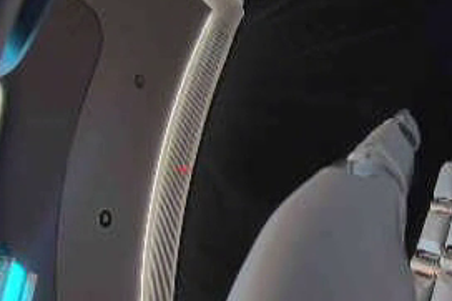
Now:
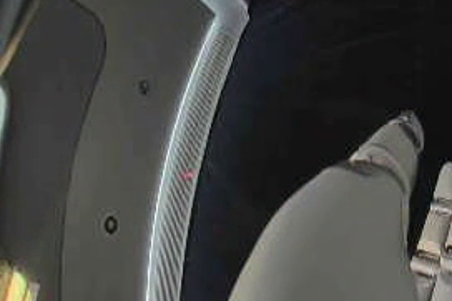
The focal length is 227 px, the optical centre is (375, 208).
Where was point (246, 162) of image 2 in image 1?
[241, 157]
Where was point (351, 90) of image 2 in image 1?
[346, 87]
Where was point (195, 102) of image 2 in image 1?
[189, 98]
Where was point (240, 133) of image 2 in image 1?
[234, 129]
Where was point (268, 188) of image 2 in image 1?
[263, 183]
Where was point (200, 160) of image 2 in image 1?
[194, 156]
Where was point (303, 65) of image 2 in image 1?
[298, 62]
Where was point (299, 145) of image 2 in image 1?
[295, 140]
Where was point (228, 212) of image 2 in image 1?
[223, 207]
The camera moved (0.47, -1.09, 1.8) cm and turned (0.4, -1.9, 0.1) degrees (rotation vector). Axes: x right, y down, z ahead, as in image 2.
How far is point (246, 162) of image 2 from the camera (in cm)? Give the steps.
In image 1: (241, 157)
Lens distortion: too large to triangulate
Estimated depth ≈ 96.6 cm
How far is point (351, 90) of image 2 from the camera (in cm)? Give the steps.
In image 1: (346, 87)
Lens distortion: too large to triangulate
Estimated depth ≈ 78.7 cm
